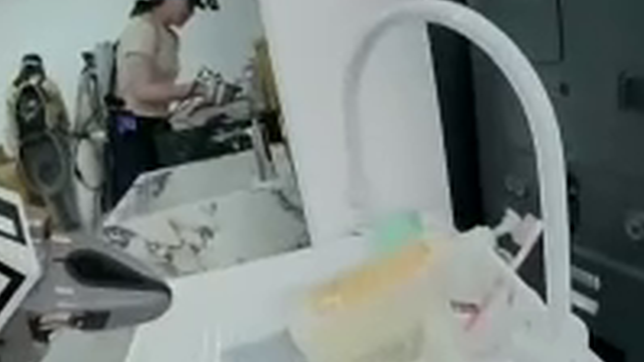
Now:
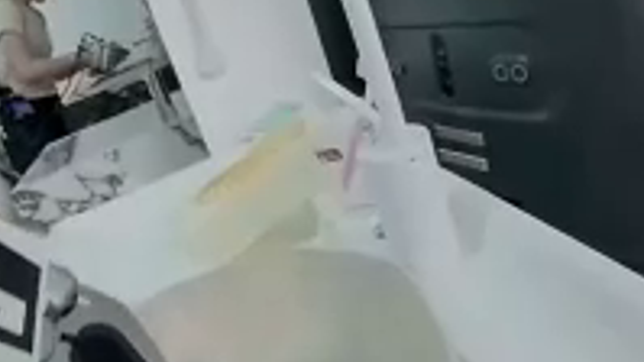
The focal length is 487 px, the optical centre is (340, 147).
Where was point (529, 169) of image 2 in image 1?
[643, 328]
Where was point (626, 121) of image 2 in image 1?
out of view
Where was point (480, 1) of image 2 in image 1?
[628, 155]
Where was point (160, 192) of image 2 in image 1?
[265, 276]
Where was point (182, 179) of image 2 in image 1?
[290, 268]
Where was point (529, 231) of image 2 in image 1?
out of view
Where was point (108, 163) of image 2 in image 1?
[203, 214]
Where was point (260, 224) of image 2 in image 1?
[370, 342]
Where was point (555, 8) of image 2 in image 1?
out of view
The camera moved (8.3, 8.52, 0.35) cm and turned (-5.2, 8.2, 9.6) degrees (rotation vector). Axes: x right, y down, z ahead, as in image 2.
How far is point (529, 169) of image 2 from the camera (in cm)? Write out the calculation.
In image 1: (643, 328)
Lens distortion: too large to triangulate
Depth ~ 60.2 cm
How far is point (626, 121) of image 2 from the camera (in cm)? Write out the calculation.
In image 1: out of view, so can't triangulate
Depth ~ 48.6 cm
